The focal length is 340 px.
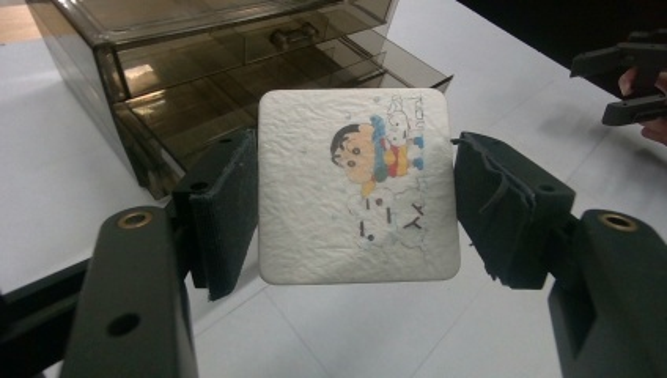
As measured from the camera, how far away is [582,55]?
351 millimetres

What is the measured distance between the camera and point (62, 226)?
202 millimetres

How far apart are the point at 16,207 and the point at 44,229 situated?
0.080 feet

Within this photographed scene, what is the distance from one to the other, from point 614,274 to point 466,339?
179mm

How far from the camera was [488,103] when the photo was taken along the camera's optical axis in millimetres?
399

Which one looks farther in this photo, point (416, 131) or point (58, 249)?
point (58, 249)

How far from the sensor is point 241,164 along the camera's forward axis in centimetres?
9.2

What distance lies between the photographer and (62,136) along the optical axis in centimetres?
24.0

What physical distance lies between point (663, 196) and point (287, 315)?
1.365 ft

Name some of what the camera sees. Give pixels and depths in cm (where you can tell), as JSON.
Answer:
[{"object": "drawer box", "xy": [219, 71]}, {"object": "coaster", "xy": [357, 185], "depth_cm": 10.7}]

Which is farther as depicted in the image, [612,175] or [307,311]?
[612,175]

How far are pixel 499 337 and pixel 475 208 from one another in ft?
0.549

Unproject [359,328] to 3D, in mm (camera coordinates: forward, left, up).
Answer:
(202, -15, -82)

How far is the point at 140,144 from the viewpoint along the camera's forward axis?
7.52 inches

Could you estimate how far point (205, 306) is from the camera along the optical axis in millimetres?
189

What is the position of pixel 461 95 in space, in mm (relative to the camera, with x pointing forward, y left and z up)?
(395, -148, 109)

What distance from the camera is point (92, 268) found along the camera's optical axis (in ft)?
0.201

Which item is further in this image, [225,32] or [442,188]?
[225,32]
